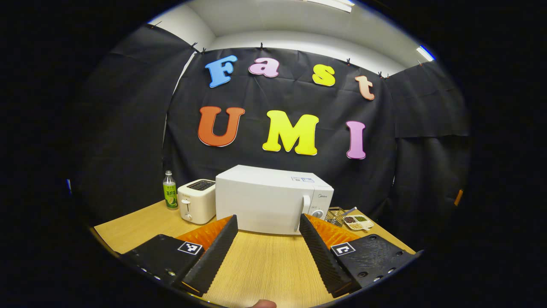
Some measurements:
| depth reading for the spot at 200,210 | 406 mm |
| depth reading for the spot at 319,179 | 563 mm |
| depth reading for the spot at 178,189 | 394 mm |
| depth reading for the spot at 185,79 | 749 mm |
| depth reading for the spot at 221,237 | 90 mm |
